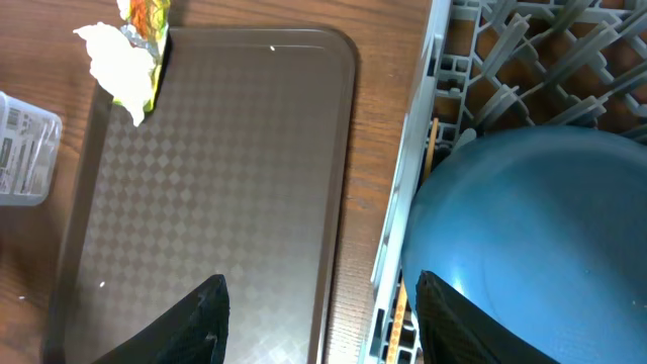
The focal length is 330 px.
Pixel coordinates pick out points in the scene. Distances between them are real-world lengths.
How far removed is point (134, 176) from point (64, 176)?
0.097 metres

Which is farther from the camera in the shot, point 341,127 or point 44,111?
point 44,111

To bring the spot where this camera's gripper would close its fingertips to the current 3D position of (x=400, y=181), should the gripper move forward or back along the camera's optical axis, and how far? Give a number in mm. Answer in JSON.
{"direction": "forward", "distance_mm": 136}

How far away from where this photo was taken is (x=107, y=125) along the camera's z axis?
385mm

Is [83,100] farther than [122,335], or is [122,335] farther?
[83,100]

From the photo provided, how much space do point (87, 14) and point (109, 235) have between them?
0.936ft

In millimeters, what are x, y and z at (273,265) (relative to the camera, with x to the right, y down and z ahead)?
(-46, 84, 325)

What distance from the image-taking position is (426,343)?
0.276 ft

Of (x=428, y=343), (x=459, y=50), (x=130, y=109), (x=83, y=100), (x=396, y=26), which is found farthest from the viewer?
(x=83, y=100)

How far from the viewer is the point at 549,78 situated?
0.285 m

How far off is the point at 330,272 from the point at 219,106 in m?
0.213

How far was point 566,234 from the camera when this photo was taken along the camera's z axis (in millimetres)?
191

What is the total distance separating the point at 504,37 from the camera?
24.9 centimetres

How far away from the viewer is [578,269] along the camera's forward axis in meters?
0.188

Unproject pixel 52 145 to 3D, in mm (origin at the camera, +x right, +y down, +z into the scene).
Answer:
(-316, -42, 382)

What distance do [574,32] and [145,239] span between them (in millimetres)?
472

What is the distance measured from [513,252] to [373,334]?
10.1 centimetres

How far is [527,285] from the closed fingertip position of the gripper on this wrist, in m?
0.158

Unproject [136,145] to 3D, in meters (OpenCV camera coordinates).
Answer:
(-0.210, -0.041, 0.374)

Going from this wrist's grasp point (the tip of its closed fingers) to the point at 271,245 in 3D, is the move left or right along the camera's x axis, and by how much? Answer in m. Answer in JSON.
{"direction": "left", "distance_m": 0.049}

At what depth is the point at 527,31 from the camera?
308 mm

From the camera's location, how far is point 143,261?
0.351 meters

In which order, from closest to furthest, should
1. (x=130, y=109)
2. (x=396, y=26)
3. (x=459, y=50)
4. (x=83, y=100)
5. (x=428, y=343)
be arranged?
(x=428, y=343)
(x=459, y=50)
(x=396, y=26)
(x=130, y=109)
(x=83, y=100)

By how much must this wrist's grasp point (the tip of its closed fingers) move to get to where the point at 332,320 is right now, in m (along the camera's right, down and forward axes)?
(0.011, 0.097, 0.214)

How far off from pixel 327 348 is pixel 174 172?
0.241 meters

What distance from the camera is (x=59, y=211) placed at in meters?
0.381

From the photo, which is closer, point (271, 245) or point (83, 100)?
point (271, 245)
